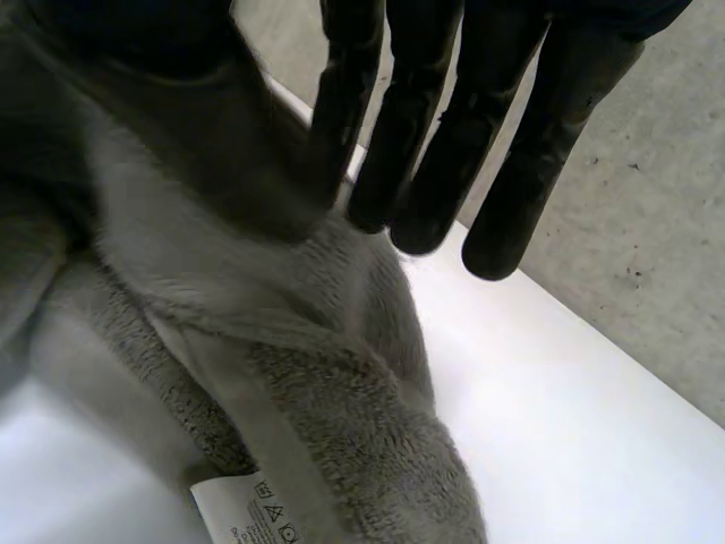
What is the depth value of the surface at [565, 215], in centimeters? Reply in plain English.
The surface at [565, 215] has a depth from the camera of 52.7 cm.
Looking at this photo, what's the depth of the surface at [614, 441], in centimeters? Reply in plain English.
The surface at [614, 441] lies at roughly 36.2 cm from the camera.
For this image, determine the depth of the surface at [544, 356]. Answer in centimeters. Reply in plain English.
The camera depth at the surface at [544, 356] is 41.1 cm.
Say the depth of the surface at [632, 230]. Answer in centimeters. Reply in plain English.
From the viewpoint of this photo, the surface at [632, 230] is 48.9 cm away.
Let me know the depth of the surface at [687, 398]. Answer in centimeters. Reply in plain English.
The camera is separated from the surface at [687, 398] by 47.5 cm.
